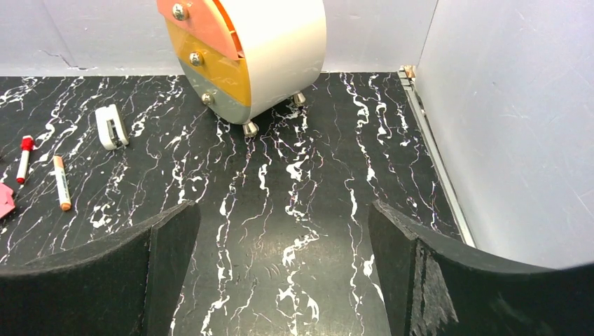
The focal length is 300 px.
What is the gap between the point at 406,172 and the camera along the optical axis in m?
0.504

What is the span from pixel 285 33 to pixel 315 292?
0.357 m

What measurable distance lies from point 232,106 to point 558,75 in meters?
0.421

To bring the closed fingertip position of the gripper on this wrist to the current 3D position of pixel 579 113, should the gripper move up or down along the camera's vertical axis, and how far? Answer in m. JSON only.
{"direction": "up", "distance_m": 0.074}

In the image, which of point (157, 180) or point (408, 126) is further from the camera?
point (408, 126)

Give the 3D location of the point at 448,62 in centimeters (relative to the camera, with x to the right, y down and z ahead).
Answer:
(27.6, -19.9, 55.1)

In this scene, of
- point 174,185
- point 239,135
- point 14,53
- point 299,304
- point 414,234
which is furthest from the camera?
point 14,53

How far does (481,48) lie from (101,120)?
0.645 m

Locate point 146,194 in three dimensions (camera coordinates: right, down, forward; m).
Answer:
(-0.238, 0.037, 0.477)

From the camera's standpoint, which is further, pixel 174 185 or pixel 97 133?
pixel 97 133

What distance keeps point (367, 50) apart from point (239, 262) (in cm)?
53.0

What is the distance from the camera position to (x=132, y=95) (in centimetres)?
64.1

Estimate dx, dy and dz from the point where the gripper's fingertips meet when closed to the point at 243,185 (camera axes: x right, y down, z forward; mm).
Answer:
(-79, 5, 340)

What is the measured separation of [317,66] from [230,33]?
18.2cm

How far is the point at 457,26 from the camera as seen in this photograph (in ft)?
1.691

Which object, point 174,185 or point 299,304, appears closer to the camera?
point 299,304

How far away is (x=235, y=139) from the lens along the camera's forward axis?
555mm

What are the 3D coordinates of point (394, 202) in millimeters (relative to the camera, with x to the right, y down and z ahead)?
(148, 48, 466)

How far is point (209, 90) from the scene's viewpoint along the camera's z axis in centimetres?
53.1

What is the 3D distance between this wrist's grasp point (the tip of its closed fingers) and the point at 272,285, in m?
0.271

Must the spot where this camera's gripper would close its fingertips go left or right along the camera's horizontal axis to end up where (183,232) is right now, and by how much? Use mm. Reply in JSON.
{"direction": "left", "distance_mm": 41}

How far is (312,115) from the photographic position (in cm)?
59.8

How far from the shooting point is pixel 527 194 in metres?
0.358

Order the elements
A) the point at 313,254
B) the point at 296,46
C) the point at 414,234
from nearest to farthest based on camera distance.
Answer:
1. the point at 414,234
2. the point at 313,254
3. the point at 296,46

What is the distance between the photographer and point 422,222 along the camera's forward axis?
1.458 feet

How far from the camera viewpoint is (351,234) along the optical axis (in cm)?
43.2

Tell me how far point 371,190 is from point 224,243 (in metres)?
0.238
